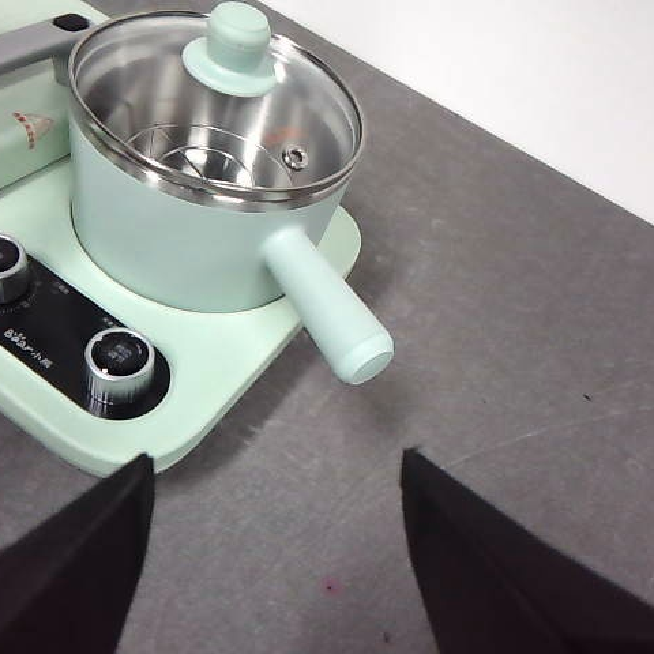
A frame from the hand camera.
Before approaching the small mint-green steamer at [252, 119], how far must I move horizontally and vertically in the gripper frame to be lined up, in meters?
Go 0.014 m to the left and 0.055 m up.

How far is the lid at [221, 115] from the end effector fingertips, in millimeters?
Distance is 273 mm.

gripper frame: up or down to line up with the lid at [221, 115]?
In the gripper's own frame, the vertical direction toward the lid at [221, 115] is up.

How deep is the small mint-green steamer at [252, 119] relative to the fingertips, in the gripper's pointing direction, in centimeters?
Close to 26.2 cm.

